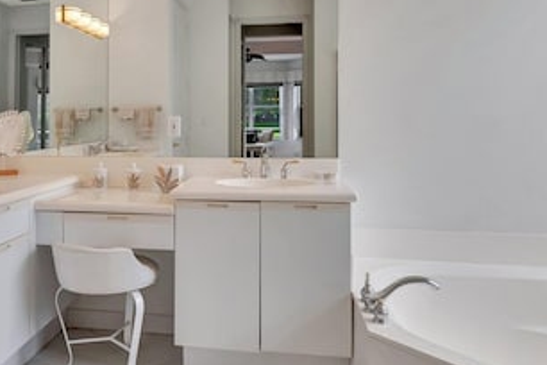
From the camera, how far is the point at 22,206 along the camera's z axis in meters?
2.05

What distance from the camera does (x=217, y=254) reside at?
7.04ft

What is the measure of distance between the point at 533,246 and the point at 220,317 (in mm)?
1443

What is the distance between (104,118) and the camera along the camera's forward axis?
8.80 ft

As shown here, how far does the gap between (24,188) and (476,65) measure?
2.12m

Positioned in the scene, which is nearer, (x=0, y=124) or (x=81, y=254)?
(x=81, y=254)

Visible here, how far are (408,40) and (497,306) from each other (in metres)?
1.21

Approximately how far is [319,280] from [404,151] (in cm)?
78

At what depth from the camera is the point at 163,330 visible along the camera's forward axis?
270cm

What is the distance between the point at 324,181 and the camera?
2.49m

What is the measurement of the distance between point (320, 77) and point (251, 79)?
35cm

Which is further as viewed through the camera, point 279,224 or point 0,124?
point 0,124

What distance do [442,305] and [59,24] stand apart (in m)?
2.35

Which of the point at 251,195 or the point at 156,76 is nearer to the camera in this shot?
the point at 251,195

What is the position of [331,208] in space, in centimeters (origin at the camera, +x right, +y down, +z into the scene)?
(22, 9, 212)

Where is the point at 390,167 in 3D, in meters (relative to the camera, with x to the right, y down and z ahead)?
(0.54, -0.09, 2.51)

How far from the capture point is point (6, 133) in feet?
8.36

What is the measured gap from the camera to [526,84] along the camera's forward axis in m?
2.41

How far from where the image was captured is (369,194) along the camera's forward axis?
2532 millimetres

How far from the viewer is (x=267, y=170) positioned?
8.42ft

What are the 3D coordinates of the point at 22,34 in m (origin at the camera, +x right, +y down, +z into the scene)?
(-1.38, -0.81, 2.48)
